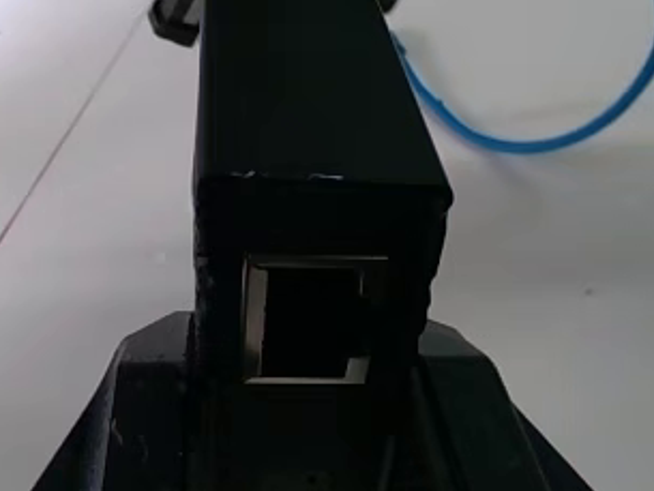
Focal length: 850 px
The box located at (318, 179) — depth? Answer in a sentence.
The camera is separated from the box located at (318, 179) by 72 mm.

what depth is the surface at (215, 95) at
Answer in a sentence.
From the lens, the surface at (215, 95) is about 80 mm away.

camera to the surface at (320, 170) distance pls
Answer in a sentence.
Along the camera's viewing axis, the surface at (320, 170) is 72 mm out.

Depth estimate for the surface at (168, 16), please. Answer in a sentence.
The range from the camera to the surface at (168, 16) is 208 mm.

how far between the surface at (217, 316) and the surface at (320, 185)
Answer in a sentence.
The distance separating the surface at (217, 316) and the surface at (320, 185) is roughly 15 mm.

